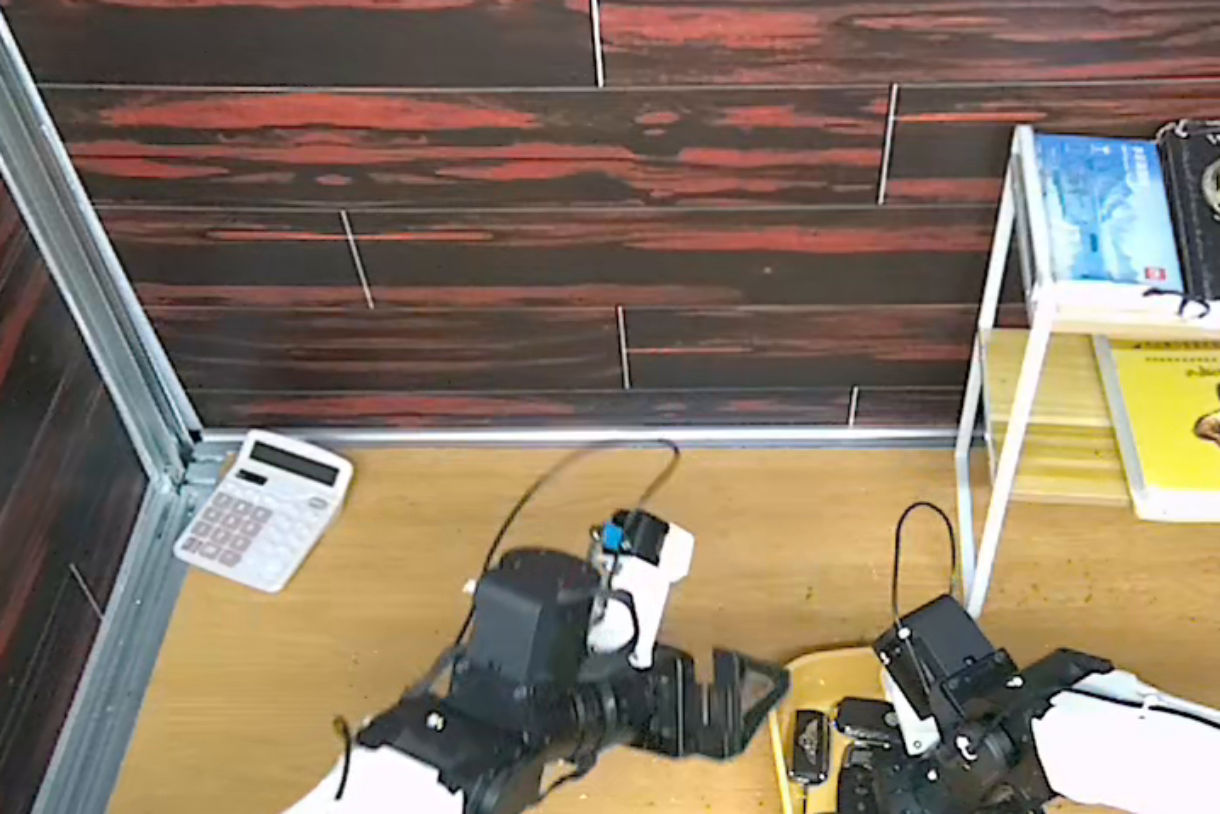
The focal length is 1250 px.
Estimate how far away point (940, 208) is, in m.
1.037
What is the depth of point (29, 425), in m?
1.038
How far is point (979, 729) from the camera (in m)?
0.706
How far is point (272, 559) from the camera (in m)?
1.126
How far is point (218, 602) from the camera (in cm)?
112.3
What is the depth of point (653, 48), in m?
0.933
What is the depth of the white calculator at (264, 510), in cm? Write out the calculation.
Actual size ≈ 15.0 cm
Edges: (224, 580), (305, 440)
Size in pixels = √((305 - 224)² + (580 - 440)²) = 162 px
Distance from the camera = focal length · actual size / size in pixels = 1250 · 15.0 / 162 = 115.7 cm
